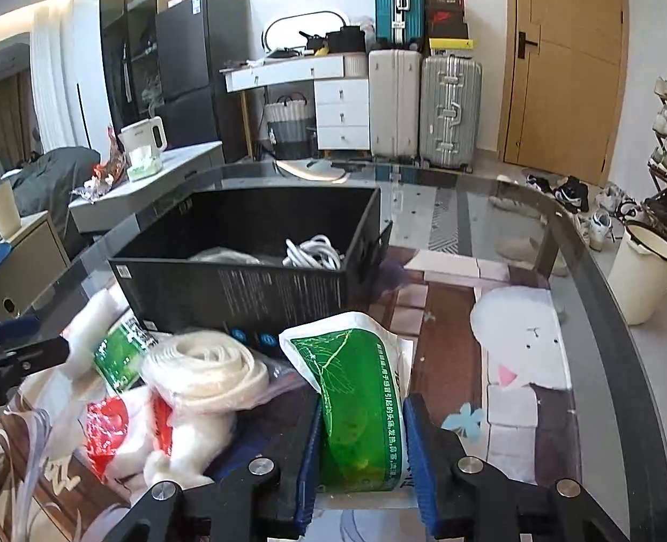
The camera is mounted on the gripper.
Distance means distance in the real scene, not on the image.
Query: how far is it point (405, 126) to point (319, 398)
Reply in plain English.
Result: The segment joining point (405, 126) and point (319, 398) has a length of 199.9 centimeters.
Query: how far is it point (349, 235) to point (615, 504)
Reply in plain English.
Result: The segment joining point (349, 235) and point (615, 504) has a length of 27.6 centimeters.
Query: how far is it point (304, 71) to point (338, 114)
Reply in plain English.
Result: The segment joining point (304, 71) and point (338, 114) has a length of 37.0 centimeters.
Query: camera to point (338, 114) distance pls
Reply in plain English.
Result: The range from the camera to point (338, 114) is 193.3 centimeters.
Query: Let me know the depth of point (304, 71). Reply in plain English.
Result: In this image, the depth of point (304, 71) is roughly 179.9 centimeters.
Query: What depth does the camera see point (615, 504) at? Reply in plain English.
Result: The scene depth at point (615, 504) is 9.4 centimeters.
